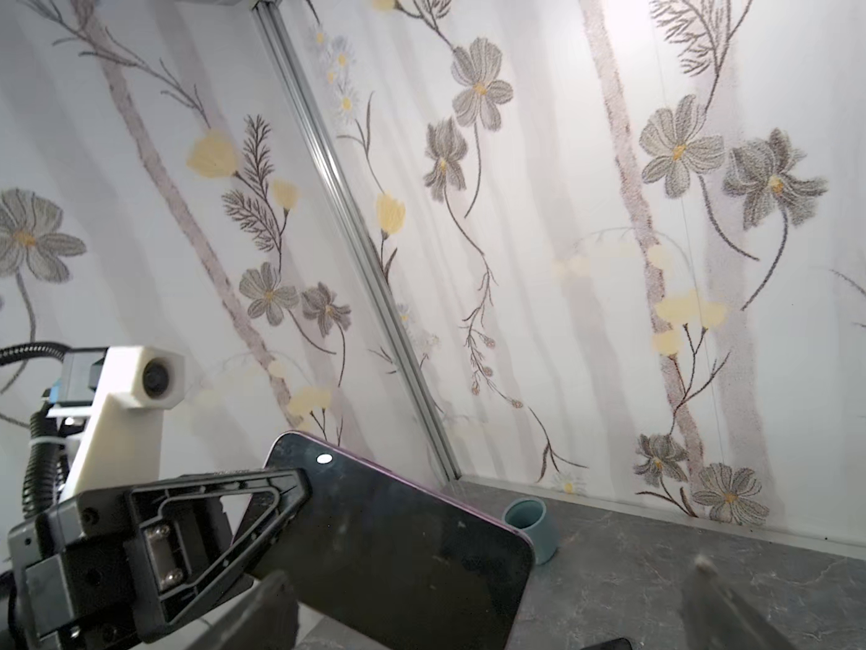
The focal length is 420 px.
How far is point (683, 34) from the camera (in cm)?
45.9
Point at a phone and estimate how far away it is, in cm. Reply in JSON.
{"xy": [407, 566], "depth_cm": 20.3}
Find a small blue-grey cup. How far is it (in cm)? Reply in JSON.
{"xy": [527, 517], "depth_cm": 71.2}
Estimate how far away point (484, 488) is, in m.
0.917
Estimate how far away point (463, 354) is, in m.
0.858
